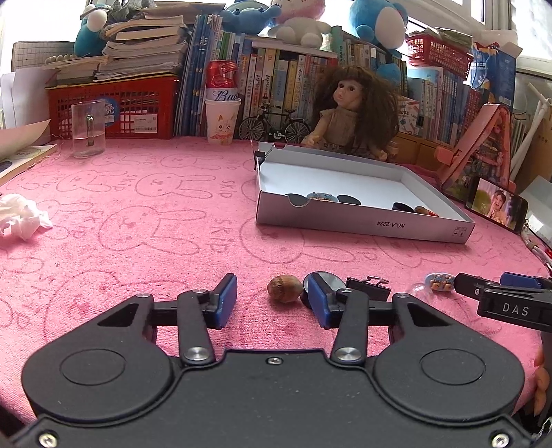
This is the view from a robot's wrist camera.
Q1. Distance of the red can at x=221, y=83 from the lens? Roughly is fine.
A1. 45 centimetres

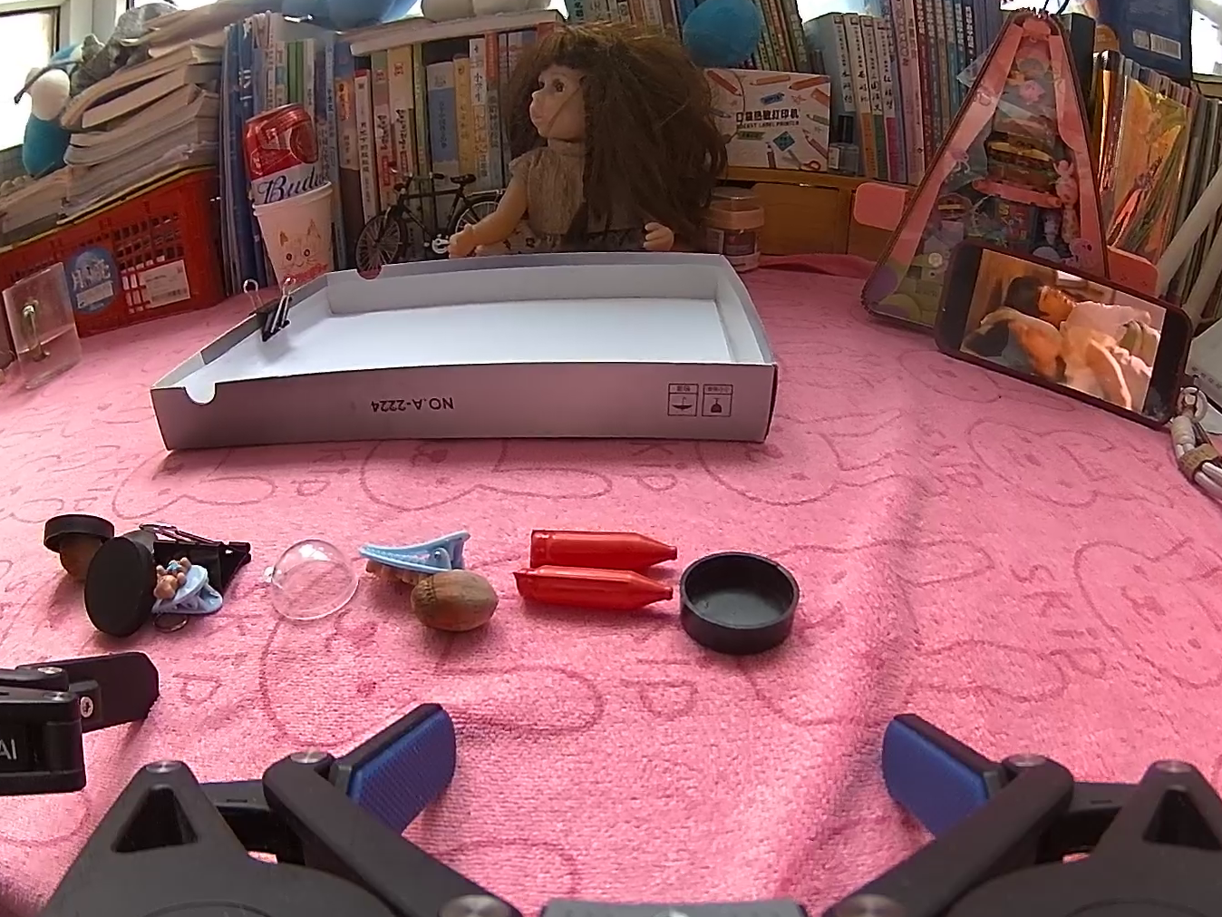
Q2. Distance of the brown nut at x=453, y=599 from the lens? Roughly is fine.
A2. 18 centimetres

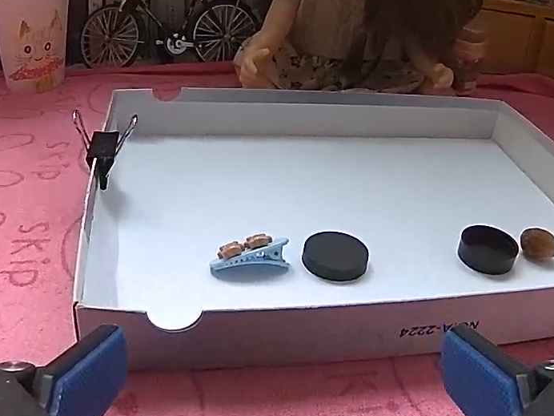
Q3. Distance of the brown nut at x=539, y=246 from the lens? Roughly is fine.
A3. 32 centimetres

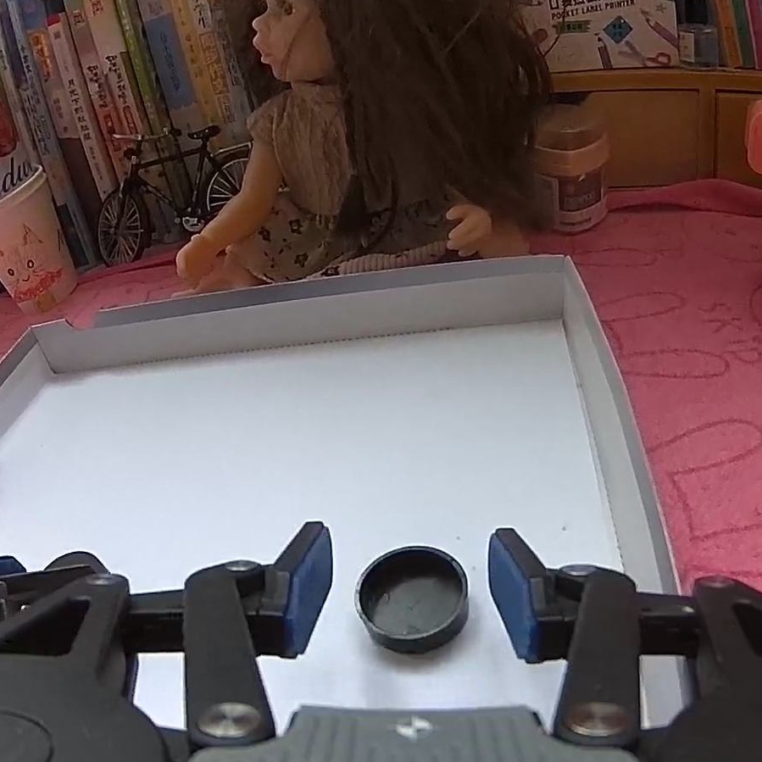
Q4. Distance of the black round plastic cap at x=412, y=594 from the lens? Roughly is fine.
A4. 19 centimetres

